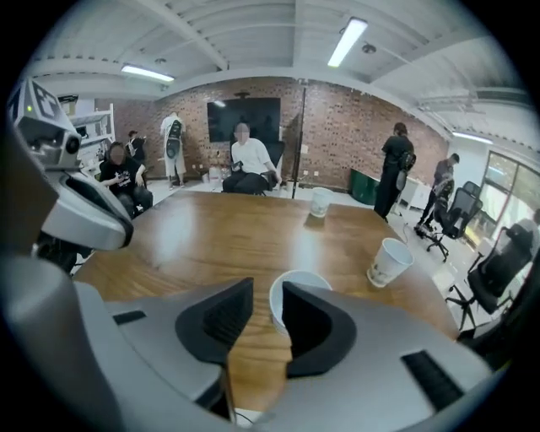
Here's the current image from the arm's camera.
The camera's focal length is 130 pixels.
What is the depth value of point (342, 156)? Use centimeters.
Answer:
243.8
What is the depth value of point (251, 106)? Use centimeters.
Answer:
161.5
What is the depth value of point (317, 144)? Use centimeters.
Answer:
241.5
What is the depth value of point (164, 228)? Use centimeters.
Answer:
33.0
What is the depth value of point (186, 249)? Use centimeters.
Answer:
27.3
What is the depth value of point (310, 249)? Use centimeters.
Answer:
29.7
